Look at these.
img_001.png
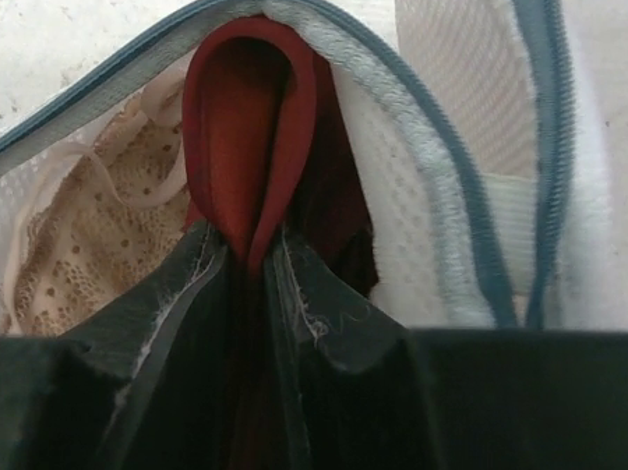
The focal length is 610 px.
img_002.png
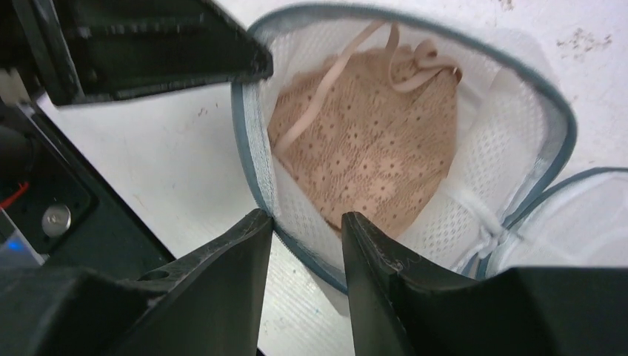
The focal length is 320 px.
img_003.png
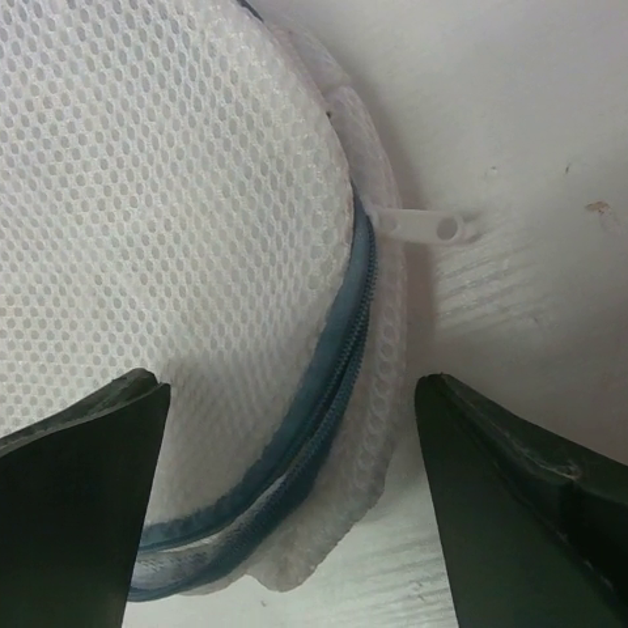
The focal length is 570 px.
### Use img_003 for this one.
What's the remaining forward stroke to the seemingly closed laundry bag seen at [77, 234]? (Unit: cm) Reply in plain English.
2.6 cm from the fingertips.

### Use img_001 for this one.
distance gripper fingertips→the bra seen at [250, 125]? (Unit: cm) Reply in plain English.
It measures 3.2 cm.

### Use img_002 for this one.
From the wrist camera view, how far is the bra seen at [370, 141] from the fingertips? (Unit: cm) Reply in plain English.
It measures 13.0 cm.

